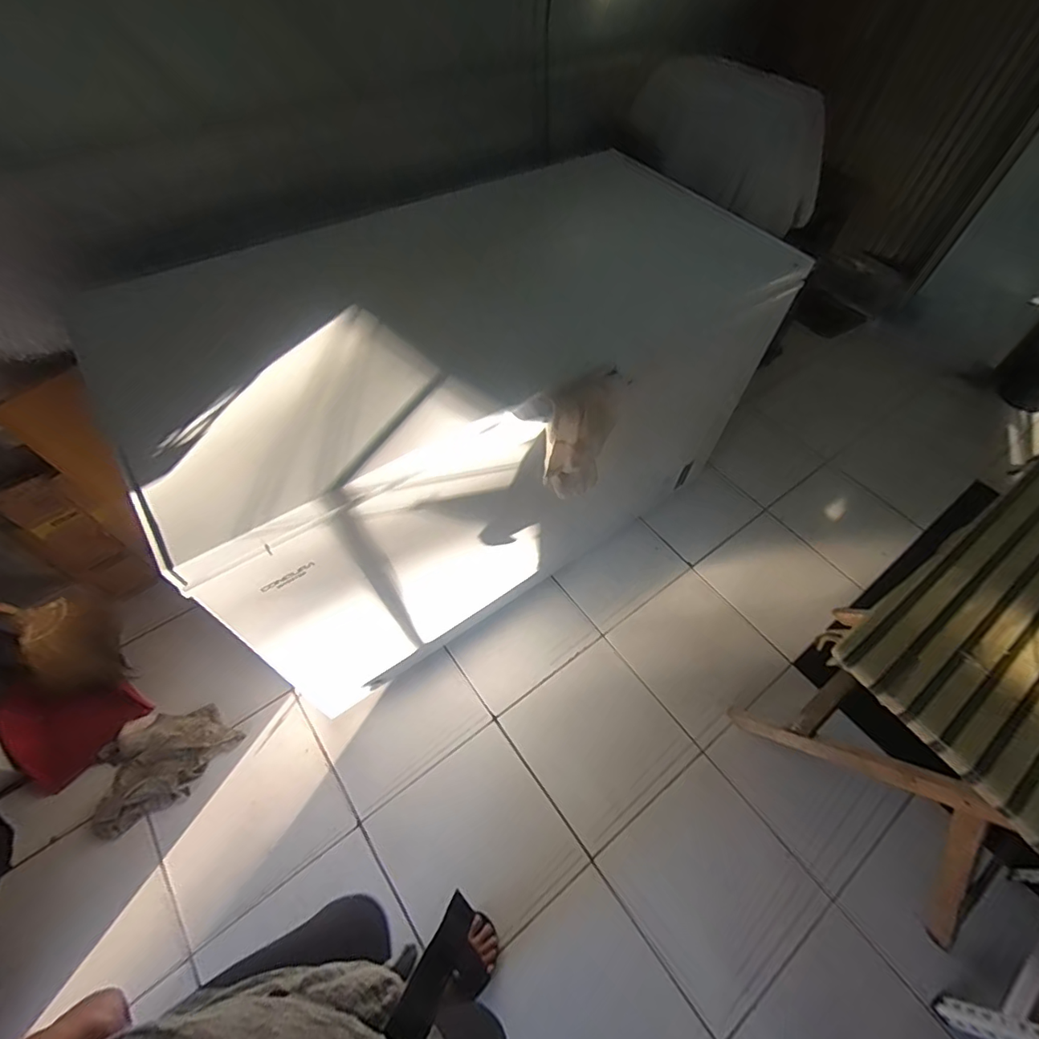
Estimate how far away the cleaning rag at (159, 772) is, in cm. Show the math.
Edge pixels: (216, 707), (93, 834)
True span ≈ 44.1 cm
Span in pixels = √((216 - 93)² + (834 - 707)²) = 177 px
Focal length ≈ 500 px
Depth = focal length × true span / span in pixels = 500 × 44.1 / 177 = 124.6 cm
